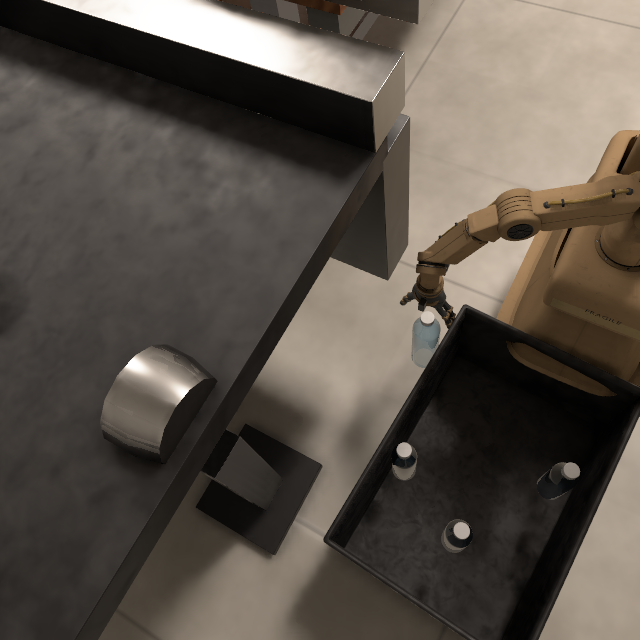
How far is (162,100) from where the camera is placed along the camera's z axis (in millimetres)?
964

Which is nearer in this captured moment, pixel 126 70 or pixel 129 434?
pixel 129 434

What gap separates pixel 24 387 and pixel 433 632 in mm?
1083

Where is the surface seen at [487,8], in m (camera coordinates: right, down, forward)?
(0.627, -1.166, 2.201)

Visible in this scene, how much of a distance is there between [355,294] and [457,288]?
300 mm

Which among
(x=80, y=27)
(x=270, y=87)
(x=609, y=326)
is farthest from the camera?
(x=609, y=326)

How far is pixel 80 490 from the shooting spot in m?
0.702

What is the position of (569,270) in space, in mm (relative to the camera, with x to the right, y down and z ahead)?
(486, -96, 1144)

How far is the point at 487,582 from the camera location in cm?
138.0

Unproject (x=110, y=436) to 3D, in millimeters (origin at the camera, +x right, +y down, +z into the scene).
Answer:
(-248, 138, 697)

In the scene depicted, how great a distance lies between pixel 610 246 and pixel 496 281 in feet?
2.004

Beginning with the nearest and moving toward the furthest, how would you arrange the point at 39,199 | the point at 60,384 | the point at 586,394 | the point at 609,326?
1. the point at 60,384
2. the point at 39,199
3. the point at 609,326
4. the point at 586,394

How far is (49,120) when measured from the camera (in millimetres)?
978

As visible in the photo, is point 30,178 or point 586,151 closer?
point 30,178

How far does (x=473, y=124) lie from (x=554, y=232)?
26.79 inches

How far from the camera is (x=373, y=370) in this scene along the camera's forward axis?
165.1cm

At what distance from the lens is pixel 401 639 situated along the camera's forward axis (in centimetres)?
136.3

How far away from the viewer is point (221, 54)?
84.7 cm

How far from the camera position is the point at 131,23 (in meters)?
0.902

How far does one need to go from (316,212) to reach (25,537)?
0.548 meters

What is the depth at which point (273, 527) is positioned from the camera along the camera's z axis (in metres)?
1.476

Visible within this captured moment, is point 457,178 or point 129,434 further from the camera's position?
point 457,178

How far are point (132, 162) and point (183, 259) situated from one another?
0.686 feet
